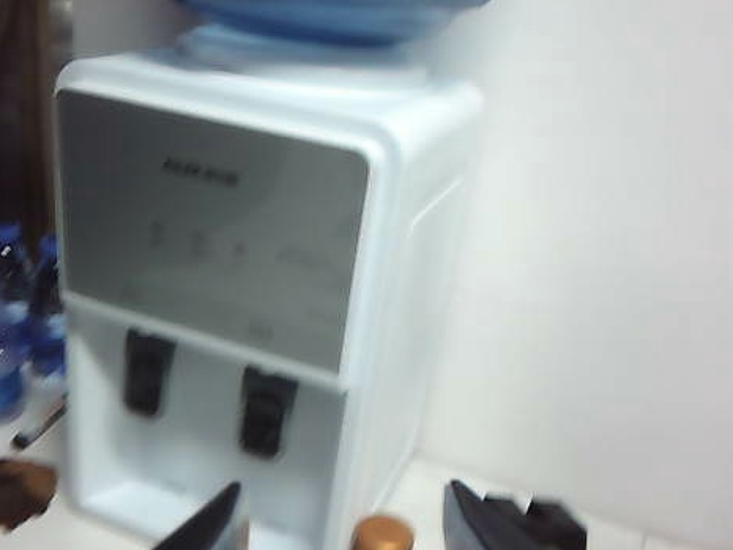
Q1. How far from the camera would you say point (115, 306) is?
A1. 505mm.

Q2. Give me the range from the camera to point (435, 216).
A2. 551mm.

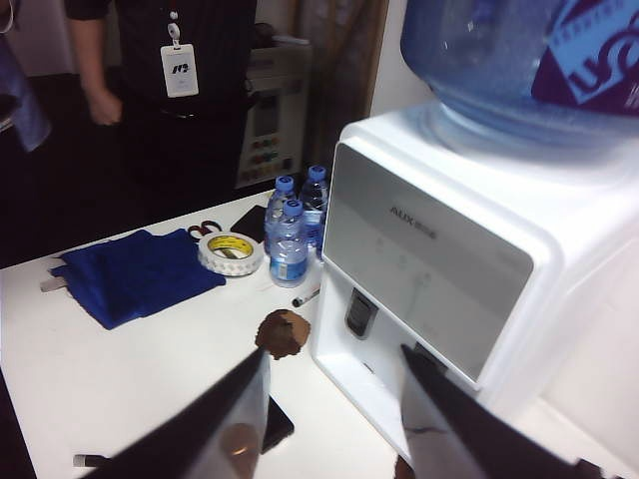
Q3. How far from the camera would you say point (435, 333) is?
A3. 443mm.

Q4. Give me the range from the camera to point (213, 74).
A4. 1130mm.

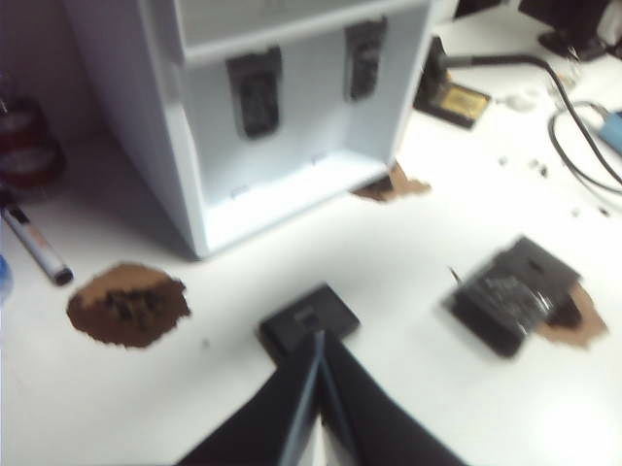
Q5. How far from the camera would you say the black USB adpator box located at (308, 320) is?
A5. 372mm.

Q6. Give me the range from the camera to point (180, 249).
A6. 438mm.

